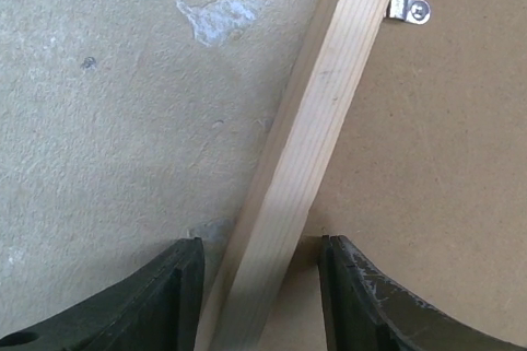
### Exercise: find the lateral displacement from the fingertips to the small metal clip. [centimeters]
4.8 right

